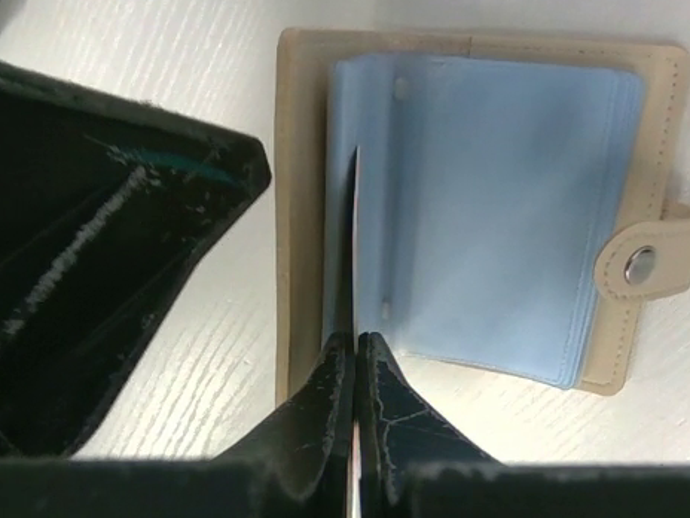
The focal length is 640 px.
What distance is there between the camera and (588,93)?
17.0 cm

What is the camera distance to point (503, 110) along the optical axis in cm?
17.7

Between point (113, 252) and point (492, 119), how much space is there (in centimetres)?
11.2

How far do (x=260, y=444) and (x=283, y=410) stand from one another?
0.046 feet

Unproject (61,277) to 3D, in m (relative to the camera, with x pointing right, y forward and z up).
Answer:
(-0.043, 0.098, -0.003)

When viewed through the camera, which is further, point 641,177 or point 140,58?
point 140,58

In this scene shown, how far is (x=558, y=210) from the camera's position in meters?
0.181

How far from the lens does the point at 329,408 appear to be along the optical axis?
97 millimetres

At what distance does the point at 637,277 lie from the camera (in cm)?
17.5

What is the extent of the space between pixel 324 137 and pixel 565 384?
11.2 cm

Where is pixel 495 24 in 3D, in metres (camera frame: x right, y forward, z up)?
(0.043, 0.181, 0.066)

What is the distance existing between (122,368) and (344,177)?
0.072 m

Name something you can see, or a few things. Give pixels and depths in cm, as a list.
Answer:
- thin sheet (351, 240): 17.0 cm
- blue sleeves (494, 210): 18.5 cm

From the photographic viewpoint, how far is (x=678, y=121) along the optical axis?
17.1cm

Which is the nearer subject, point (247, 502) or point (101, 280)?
point (247, 502)

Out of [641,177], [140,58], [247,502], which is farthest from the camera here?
[140,58]

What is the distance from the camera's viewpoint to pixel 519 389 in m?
0.212

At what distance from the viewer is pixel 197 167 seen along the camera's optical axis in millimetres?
121
